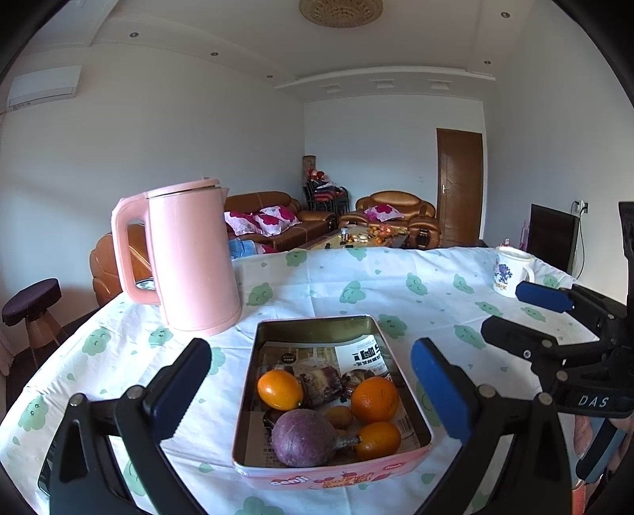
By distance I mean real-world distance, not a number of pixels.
The straight-line distance between the spot at pixel column 262, row 390 and the spot at pixel column 182, row 244 is 0.22m.
The distance of the spot at pixel column 289, row 452 from the spot at pixel column 121, row 354 is about 0.31m.
The spot at pixel column 121, row 354 lies at roughly 0.27m from the camera.
The direct distance between the spot at pixel column 361, row 101 and the spot at pixel column 198, row 322 works out to 4.87m.
Between the spot at pixel column 361, row 101 and the spot at pixel column 198, row 322, the more distant from the lens is the spot at pixel column 361, row 101.
The depth of the spot at pixel column 289, row 452 is 0.12m.
Of the spot at pixel column 233, row 331 and the spot at pixel column 262, row 390, nearest the camera position is the spot at pixel column 262, row 390.
